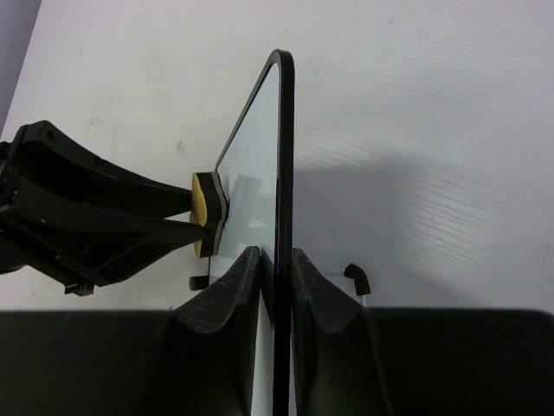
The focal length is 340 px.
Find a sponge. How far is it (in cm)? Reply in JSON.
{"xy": [210, 207], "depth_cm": 23.3}
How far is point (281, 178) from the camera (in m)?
0.129
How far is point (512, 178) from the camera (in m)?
0.222
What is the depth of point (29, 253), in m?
0.202
